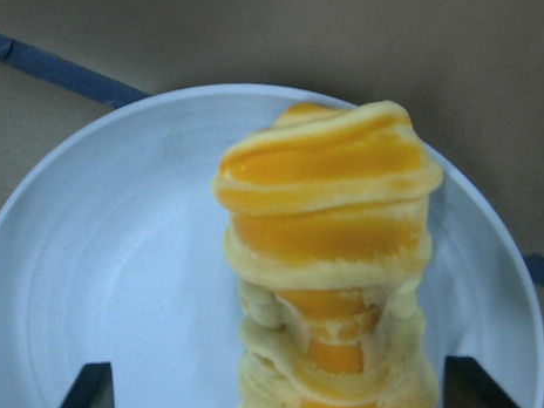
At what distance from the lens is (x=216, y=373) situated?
0.22 m

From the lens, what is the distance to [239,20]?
0.19 m

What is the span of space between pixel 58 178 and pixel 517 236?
163mm

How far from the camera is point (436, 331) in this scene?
0.673ft

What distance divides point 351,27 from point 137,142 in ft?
0.27

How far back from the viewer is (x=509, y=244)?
173 millimetres

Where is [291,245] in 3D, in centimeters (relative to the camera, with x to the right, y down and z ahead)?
(0.5, 1.1, 14.6)

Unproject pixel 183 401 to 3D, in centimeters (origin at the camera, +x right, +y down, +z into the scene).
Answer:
(-3.5, 7.9, 21.9)

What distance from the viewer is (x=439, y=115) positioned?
0.627 feet

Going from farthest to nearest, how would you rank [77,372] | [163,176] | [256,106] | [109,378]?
[77,372], [163,176], [256,106], [109,378]

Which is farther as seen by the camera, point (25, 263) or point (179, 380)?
point (179, 380)

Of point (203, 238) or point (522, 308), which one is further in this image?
point (203, 238)

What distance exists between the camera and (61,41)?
19.2 cm

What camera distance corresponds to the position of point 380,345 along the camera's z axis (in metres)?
0.15

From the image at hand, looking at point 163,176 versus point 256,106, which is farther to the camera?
point 163,176

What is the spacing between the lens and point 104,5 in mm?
188

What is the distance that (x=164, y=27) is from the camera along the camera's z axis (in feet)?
0.62

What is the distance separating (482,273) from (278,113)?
0.09 metres

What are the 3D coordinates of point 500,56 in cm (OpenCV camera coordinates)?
(7.7, -5.0, 18.5)

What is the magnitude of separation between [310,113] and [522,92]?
0.08 m

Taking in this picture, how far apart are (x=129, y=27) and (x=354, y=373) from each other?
0.14 metres

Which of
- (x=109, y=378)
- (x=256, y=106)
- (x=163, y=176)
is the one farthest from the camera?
(x=163, y=176)

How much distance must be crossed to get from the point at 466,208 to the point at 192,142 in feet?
0.30
